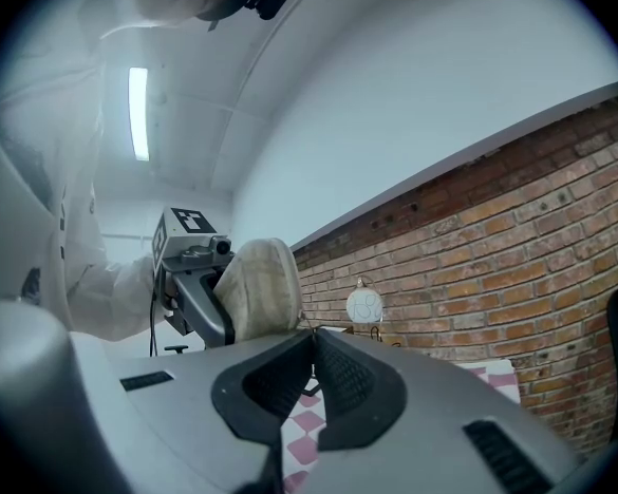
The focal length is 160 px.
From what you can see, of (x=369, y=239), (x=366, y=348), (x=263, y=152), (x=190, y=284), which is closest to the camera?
(x=366, y=348)

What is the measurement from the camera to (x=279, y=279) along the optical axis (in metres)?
0.105

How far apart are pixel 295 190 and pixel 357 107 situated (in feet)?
2.034

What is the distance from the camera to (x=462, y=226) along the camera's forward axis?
416 millimetres

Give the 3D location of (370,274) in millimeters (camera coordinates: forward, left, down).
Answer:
(712, -289, 132)

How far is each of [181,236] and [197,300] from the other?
0.269ft

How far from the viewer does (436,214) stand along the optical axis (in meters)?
0.491

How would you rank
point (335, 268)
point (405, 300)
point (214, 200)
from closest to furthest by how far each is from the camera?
point (405, 300)
point (335, 268)
point (214, 200)

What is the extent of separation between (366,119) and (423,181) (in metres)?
0.402

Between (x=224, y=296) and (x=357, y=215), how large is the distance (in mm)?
700

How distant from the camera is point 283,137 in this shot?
1.311m

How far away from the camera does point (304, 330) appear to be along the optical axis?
0.337ft

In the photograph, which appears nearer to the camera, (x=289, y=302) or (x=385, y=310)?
(x=289, y=302)

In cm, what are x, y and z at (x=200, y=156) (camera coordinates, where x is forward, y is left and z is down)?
(196.4, 162.8, -134.7)

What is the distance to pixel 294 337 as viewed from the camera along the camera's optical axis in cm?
9.5

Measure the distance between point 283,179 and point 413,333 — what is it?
1.274 meters

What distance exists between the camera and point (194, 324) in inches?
4.55

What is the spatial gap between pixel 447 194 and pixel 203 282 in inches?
28.75

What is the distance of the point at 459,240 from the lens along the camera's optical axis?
424mm

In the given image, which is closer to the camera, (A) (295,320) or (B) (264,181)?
(A) (295,320)

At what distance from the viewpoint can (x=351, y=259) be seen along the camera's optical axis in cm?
81.3

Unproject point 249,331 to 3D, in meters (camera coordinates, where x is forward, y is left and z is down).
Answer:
(0.100, 0.042, 0.059)
